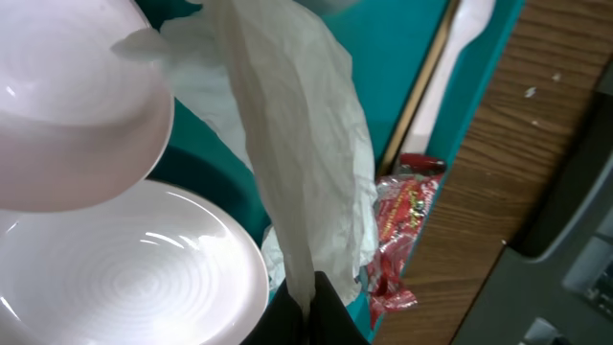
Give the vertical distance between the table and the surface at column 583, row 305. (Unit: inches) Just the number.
2.9
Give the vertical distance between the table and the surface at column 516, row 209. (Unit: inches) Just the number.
0.0
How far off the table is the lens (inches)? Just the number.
7.9
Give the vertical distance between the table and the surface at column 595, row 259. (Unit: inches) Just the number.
2.5
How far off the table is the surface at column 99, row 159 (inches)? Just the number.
0.9
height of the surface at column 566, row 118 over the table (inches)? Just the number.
0.0
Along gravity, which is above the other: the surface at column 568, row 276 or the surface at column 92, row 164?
surface at column 568, row 276
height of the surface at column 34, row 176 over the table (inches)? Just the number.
1.3
